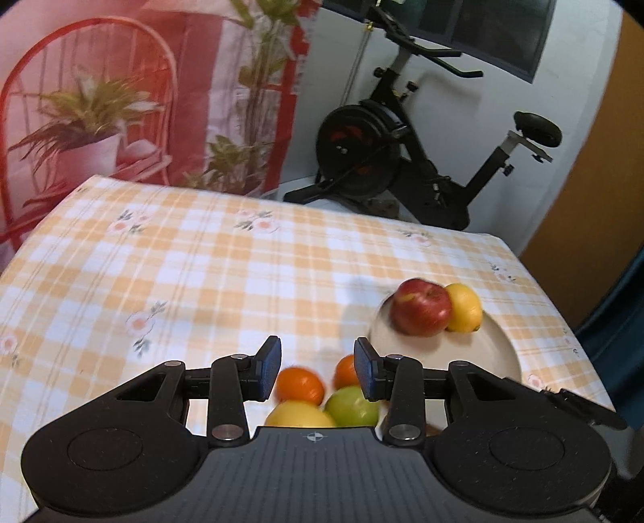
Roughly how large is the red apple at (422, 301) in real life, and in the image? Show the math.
True size ≈ 5.9 cm
Edges: (413, 335), (428, 281)
Size in the image = √((428 - 413)² + (335 - 281)²) = 56 px
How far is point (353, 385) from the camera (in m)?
0.244
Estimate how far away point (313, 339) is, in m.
0.298
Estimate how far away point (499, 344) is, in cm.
32.0
